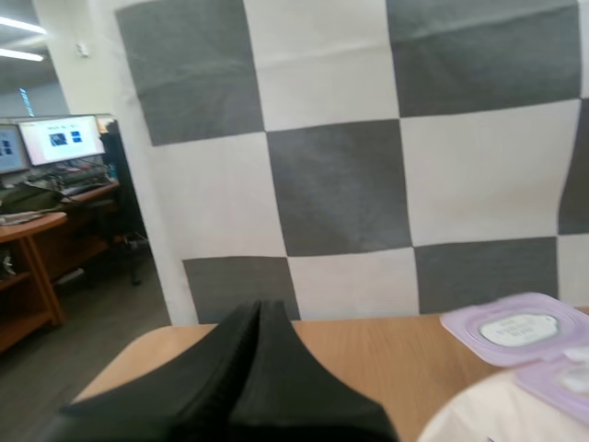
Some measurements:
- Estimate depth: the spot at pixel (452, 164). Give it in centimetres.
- 38 cm
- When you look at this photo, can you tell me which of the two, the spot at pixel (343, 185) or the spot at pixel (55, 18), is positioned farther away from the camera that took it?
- the spot at pixel (55, 18)
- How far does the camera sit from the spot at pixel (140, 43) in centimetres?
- 41 cm
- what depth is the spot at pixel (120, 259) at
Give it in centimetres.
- 322 cm
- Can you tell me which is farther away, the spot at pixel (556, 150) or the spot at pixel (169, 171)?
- the spot at pixel (169, 171)
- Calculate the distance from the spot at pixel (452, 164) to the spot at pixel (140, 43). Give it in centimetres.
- 38 cm
